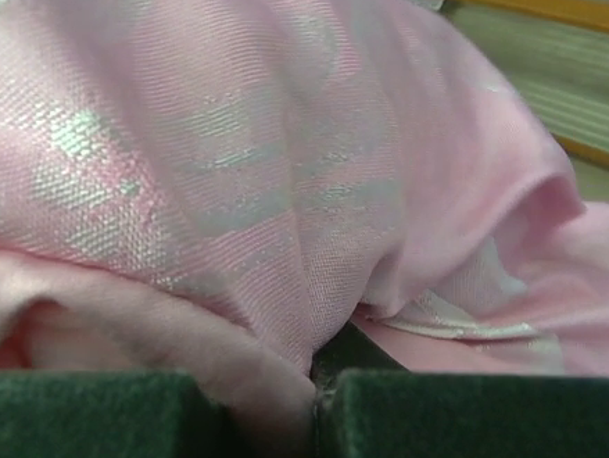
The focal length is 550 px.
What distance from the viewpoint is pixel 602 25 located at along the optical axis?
40.1 cm

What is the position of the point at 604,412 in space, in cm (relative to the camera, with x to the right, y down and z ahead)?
(1.8, 1.1, 3.4)

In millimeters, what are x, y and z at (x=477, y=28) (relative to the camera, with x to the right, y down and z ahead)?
(199, -230, 624)

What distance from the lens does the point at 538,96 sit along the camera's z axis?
1.851 ft

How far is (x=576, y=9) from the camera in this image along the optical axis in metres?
0.42

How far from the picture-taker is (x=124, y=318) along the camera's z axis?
0.07 metres

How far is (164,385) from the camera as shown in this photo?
3.5 cm

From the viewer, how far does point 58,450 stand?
32 millimetres

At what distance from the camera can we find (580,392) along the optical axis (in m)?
0.04

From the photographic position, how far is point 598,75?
54.3 cm

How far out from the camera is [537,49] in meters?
0.58

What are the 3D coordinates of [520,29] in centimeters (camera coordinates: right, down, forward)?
(23.8, -21.9, 60.0)
